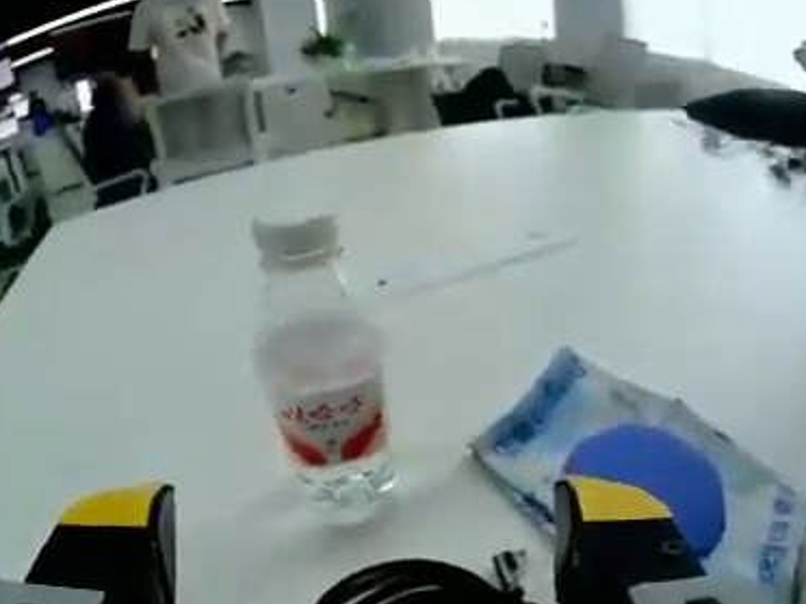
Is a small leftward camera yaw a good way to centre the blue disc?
no

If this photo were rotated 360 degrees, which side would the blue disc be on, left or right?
right

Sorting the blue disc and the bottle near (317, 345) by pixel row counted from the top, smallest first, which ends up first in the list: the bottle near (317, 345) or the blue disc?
the bottle

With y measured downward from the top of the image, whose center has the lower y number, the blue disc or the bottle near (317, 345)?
the bottle

